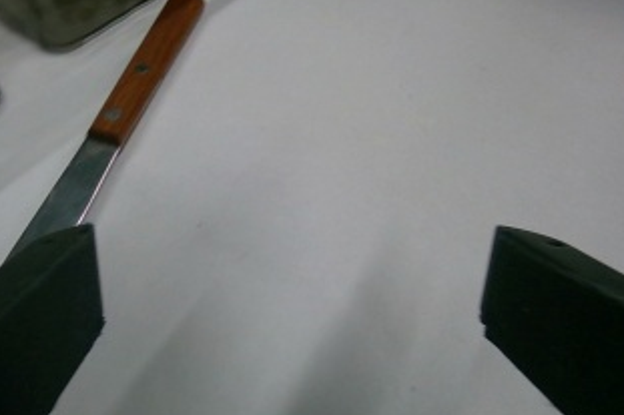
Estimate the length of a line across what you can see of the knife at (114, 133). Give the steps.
Real span ≈ 1.3 cm
Edge pixels: (94, 121), (125, 140)
Span in pixels = √((125 - 94)² + (140 - 121)²) = 36 px
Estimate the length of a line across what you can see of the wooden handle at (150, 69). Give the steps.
Real span ≈ 1.5 cm
Edge pixels: (133, 59), (164, 77)
Span in pixels = √((164 - 133)² + (77 - 59)²) = 36 px
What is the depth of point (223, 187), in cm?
15.7
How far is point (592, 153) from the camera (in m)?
0.19
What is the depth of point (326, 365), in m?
0.13
